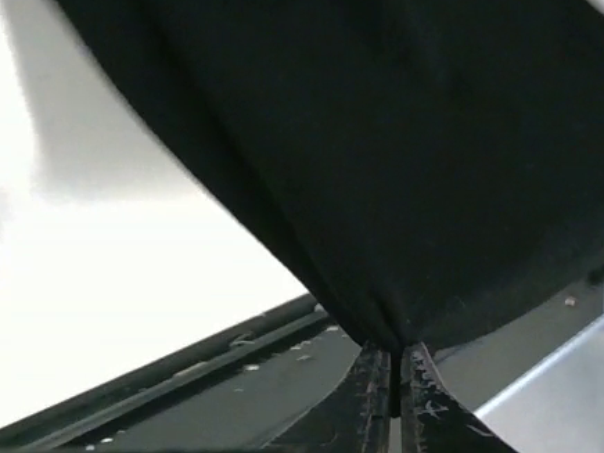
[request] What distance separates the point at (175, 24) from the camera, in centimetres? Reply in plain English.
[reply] It's about 21.2 cm away.
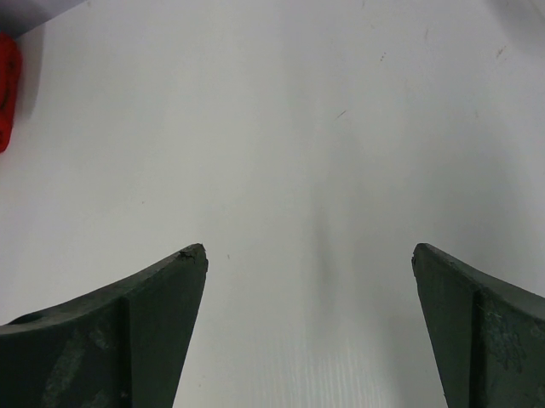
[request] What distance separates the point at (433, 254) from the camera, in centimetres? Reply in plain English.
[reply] It's about 12.2 cm away.
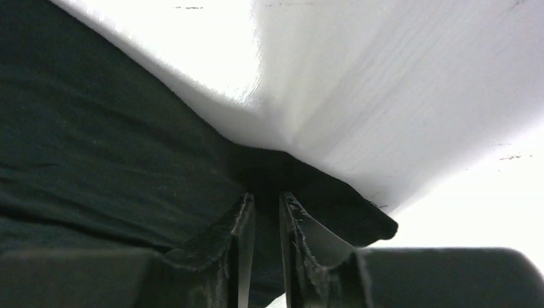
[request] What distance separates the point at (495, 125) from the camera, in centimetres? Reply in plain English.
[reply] It's about 11.4 cm away.
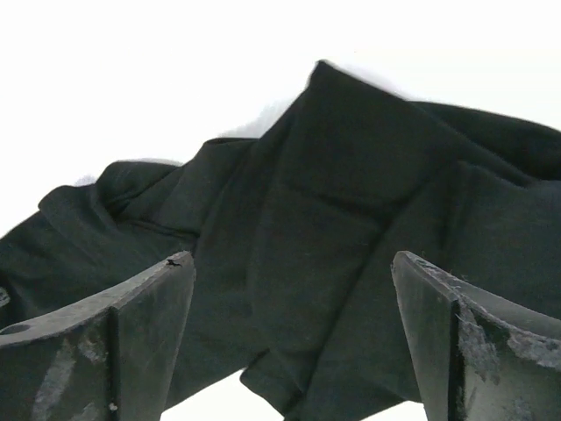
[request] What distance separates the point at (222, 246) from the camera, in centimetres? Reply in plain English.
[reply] It's about 24.2 cm away.
